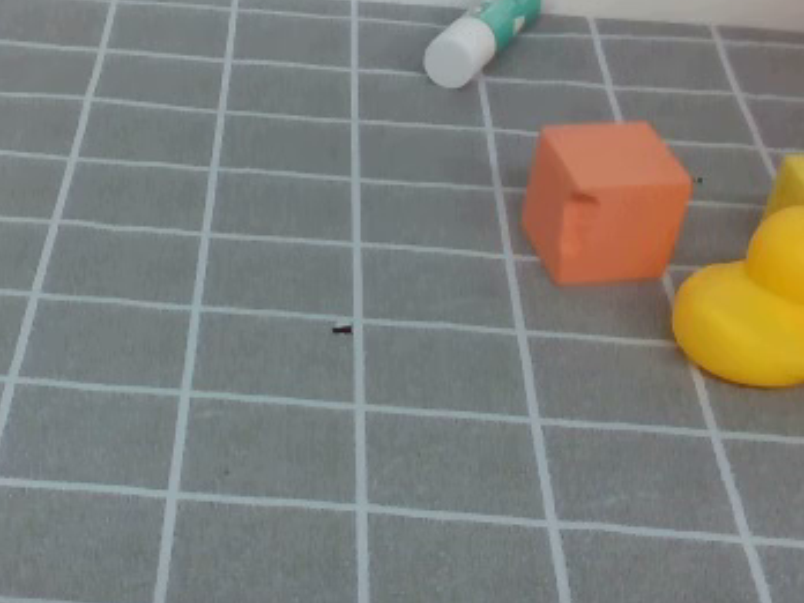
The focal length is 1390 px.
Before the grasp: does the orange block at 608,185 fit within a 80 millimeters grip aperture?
yep
